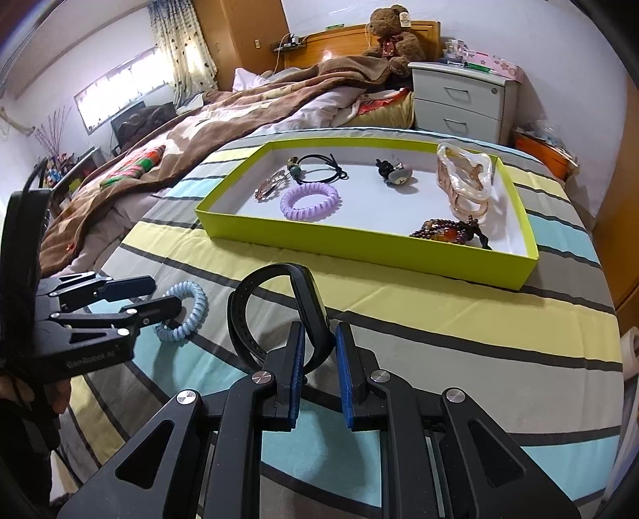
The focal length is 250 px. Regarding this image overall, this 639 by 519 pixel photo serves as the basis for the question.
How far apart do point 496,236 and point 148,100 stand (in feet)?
9.551

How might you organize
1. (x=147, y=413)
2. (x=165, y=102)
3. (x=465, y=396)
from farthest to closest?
(x=165, y=102) > (x=147, y=413) > (x=465, y=396)

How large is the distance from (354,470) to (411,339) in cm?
7.9

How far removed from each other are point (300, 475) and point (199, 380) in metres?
0.086

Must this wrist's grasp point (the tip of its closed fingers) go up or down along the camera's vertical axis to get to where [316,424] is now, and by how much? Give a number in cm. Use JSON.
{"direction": "down", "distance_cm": 4.5}

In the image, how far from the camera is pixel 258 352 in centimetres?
12.6

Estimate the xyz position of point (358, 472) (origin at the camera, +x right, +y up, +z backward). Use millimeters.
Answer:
(20, -100, -89)

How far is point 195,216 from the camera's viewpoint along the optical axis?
0.851 feet

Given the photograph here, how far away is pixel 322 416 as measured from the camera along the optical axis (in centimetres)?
11.2

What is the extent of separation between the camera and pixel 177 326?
0.539 ft

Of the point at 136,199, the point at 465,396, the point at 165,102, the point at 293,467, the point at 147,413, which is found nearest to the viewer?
the point at 465,396

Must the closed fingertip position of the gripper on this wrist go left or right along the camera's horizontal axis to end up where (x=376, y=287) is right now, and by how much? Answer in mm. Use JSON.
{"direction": "right", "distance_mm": 37}

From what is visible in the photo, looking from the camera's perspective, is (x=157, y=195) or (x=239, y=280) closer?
(x=239, y=280)

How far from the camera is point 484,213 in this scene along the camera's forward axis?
0.161 meters

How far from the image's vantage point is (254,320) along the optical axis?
158mm

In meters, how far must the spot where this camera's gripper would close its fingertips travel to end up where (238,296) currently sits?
0.051

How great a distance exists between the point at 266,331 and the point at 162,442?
0.345 feet

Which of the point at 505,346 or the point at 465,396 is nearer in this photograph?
the point at 465,396

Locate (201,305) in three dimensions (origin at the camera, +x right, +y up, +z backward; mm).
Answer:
(-88, -28, -170)

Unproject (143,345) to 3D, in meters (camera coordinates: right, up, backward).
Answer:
(-0.143, -0.063, -0.157)

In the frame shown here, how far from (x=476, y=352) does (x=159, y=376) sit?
0.688 feet

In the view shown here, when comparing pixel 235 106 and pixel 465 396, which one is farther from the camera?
pixel 235 106

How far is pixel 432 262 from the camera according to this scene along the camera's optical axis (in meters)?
0.144

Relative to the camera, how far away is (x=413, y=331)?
0.133 m

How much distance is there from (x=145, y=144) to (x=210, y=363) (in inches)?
74.91

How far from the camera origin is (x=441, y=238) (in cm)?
16.2

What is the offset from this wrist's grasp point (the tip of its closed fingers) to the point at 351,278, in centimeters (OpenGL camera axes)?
(2.1, 2.9, -3.6)
